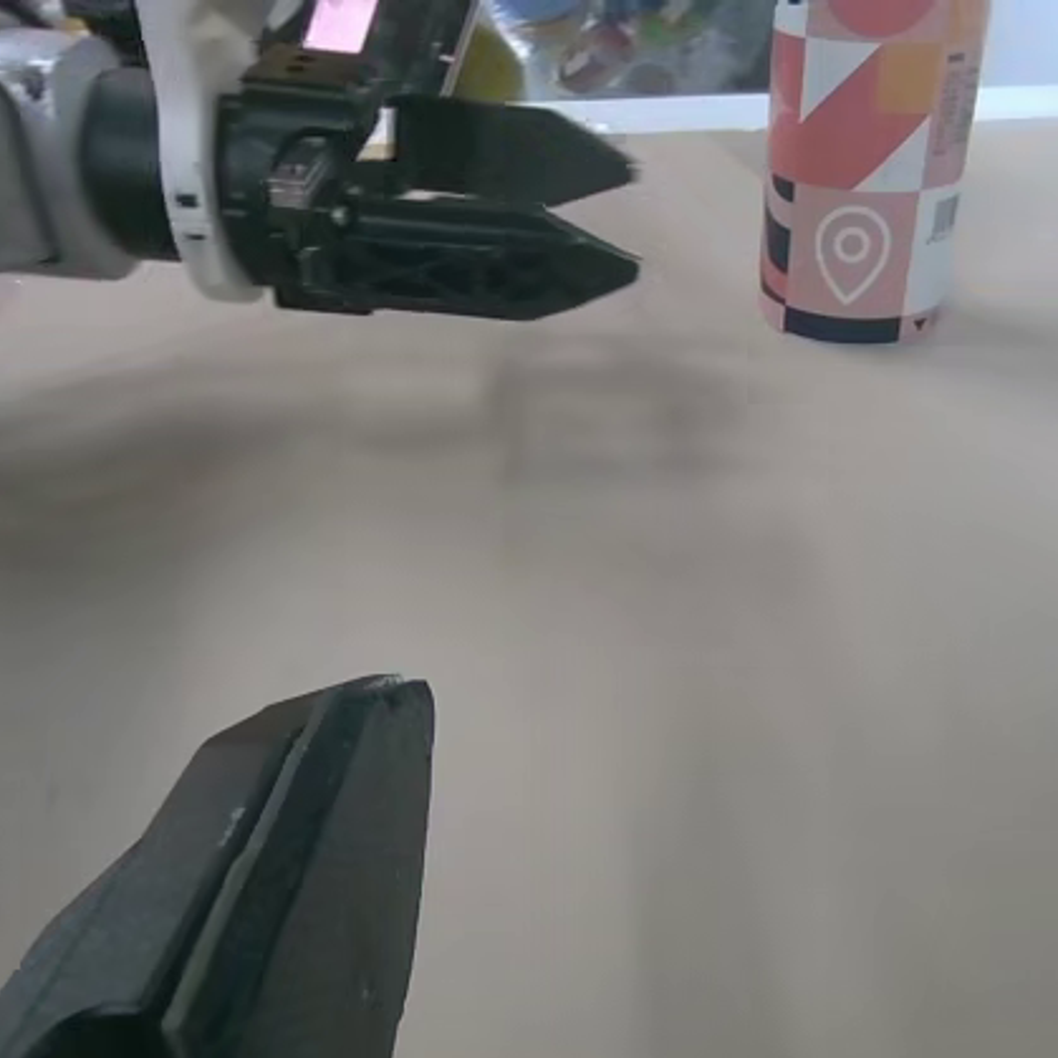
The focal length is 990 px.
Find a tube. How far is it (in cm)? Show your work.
Position in the image: (869, 165)
Endpoints: (769, 163), (961, 174)
Size in pixels = √((961 - 769)² + (174 - 163)²) = 192 px
True size ≈ 6.2 cm
Distance from the camera = focal length · true size / size in pixels = 990 · 6.2 / 192 = 32.0 cm
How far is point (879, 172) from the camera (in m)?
0.308
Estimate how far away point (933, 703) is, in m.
0.202
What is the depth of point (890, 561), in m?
0.241
